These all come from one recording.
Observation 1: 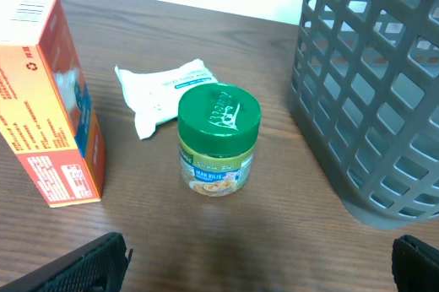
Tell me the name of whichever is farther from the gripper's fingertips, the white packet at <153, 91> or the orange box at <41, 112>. The white packet.
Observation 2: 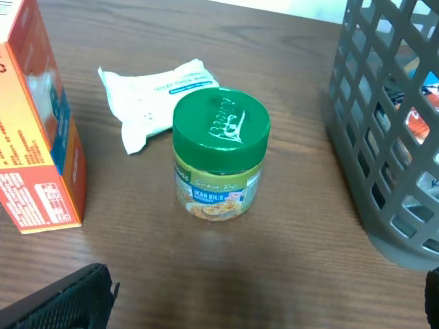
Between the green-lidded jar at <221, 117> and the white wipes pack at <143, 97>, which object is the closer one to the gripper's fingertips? The green-lidded jar.
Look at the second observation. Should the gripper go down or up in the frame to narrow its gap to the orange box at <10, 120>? Up.
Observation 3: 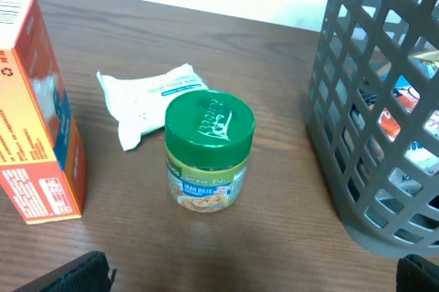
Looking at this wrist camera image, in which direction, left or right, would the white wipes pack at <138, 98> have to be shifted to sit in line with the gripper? Right.
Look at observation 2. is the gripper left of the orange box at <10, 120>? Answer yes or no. No.
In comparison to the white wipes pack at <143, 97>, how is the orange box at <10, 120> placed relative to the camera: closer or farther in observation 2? Closer.
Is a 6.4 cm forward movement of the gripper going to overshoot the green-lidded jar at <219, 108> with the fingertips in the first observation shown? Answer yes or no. No.
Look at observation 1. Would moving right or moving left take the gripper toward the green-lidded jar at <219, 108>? Left.
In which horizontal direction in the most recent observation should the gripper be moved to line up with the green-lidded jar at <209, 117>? Left.
